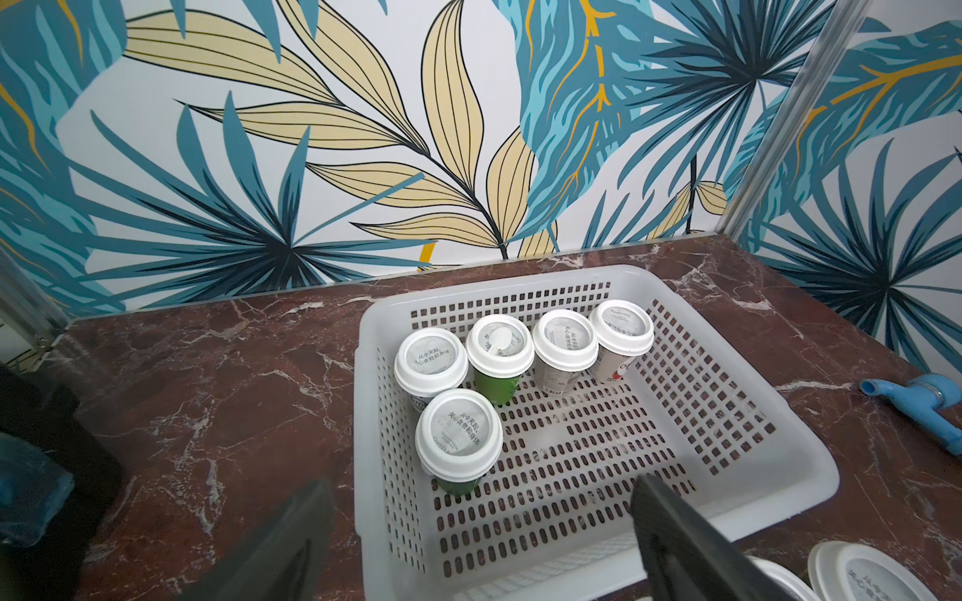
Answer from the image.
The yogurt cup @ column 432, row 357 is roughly 6.9 cm across.
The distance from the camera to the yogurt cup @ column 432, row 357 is 33.7 cm.
